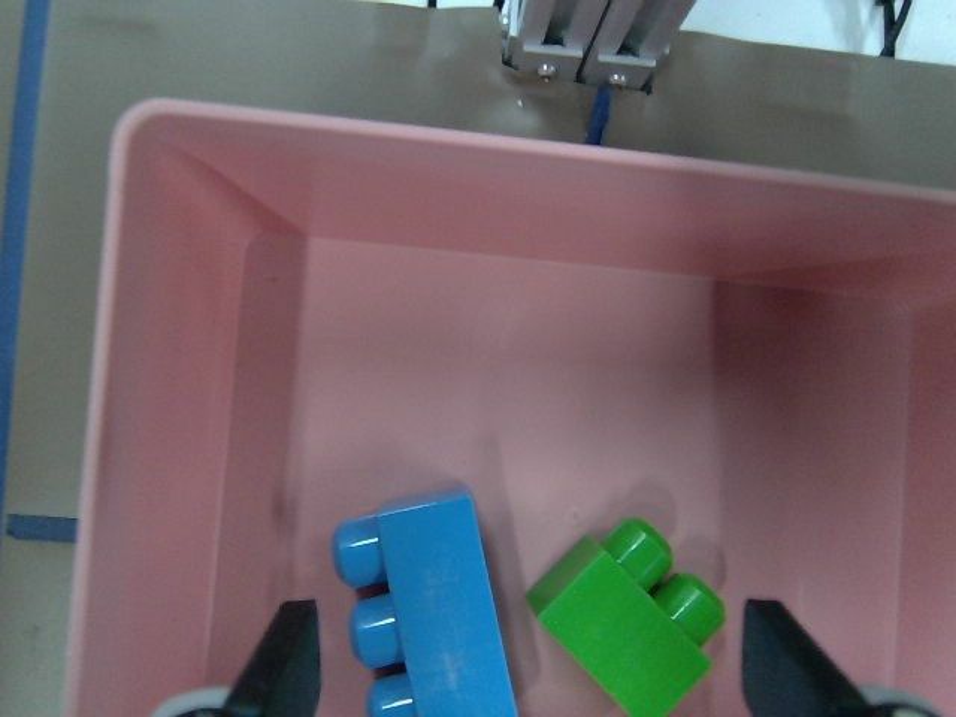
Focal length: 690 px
What is the full left/right, up/down, forward/back move of the jaws toward the blue block at pixel 433,623?
left 3.1cm, down 5.3cm, forward 9.7cm

